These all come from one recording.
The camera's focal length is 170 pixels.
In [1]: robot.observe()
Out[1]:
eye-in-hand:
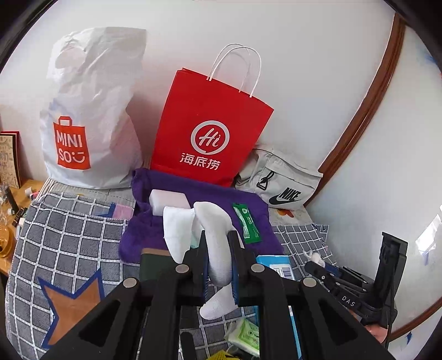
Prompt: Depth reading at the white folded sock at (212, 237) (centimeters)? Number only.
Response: 10.3

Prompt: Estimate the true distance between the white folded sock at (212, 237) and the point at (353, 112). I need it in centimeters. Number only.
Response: 83.2

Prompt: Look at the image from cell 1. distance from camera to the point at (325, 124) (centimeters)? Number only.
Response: 54.3

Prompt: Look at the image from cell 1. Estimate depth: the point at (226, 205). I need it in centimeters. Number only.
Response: 45.5

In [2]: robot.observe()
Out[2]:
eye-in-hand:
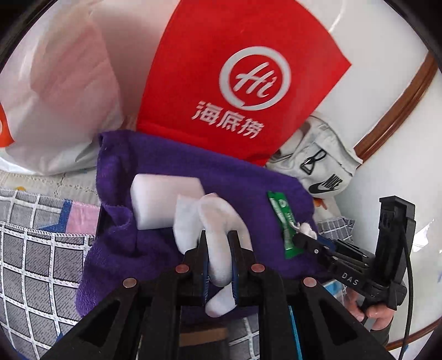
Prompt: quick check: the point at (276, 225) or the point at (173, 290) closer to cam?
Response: point at (173, 290)

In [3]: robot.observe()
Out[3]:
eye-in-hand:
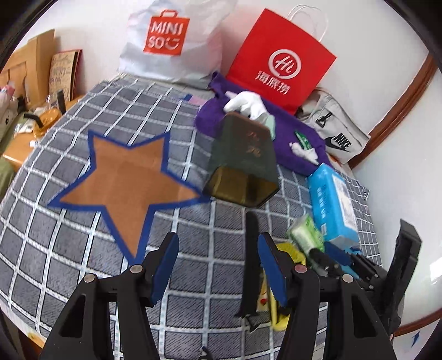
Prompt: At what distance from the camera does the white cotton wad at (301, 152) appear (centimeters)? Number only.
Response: 35.2

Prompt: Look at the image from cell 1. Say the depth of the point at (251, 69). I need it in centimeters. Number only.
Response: 36.2

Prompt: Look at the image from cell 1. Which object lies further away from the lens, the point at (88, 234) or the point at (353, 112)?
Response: point at (353, 112)

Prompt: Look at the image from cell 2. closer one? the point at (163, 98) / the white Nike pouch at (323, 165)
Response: point at (163, 98)

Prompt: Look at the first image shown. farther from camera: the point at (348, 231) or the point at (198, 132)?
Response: point at (348, 231)

